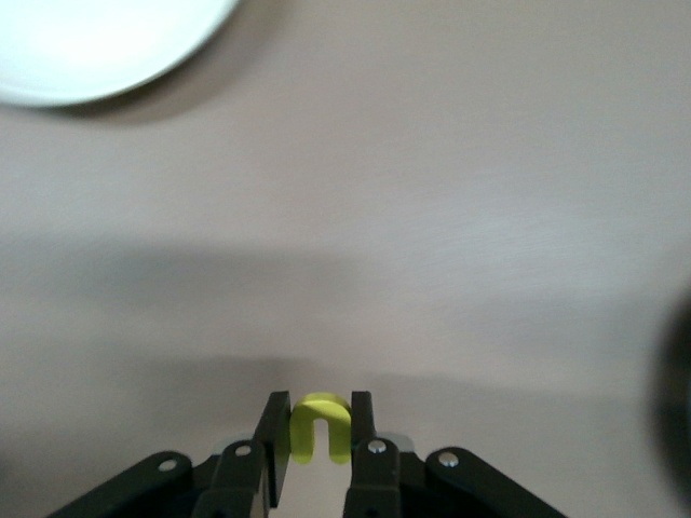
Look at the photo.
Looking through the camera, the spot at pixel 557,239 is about 22.5 cm away.
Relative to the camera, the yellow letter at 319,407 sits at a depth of 14.8 cm.
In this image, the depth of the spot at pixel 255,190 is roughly 22.3 cm.
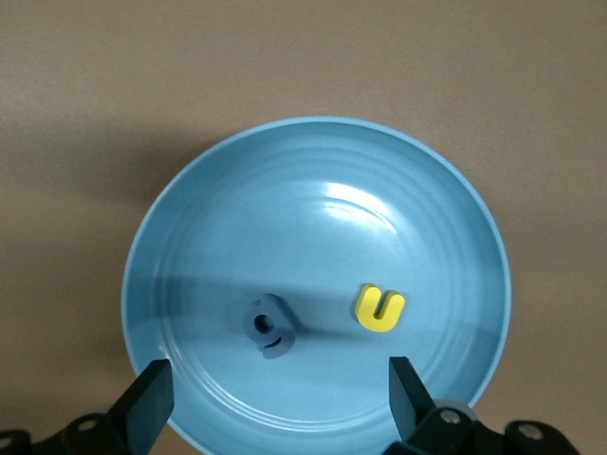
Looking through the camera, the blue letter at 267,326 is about 20.3 cm away.
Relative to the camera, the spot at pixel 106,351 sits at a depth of 20.9 cm.
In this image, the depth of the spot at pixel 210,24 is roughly 18.3 cm.
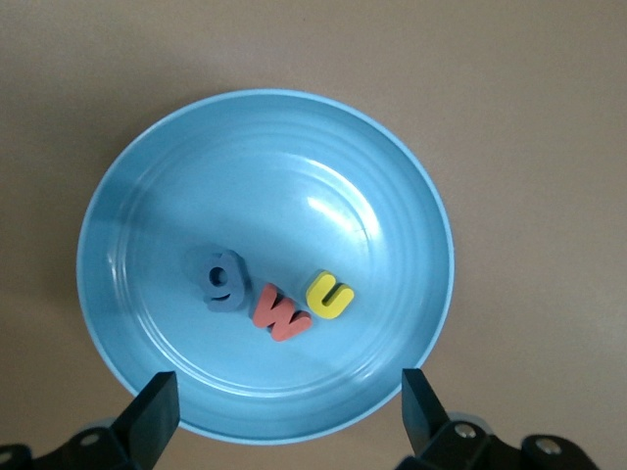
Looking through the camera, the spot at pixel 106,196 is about 18.3 cm away.
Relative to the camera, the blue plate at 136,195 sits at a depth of 19.3 cm.
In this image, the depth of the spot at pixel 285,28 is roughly 19.7 cm.
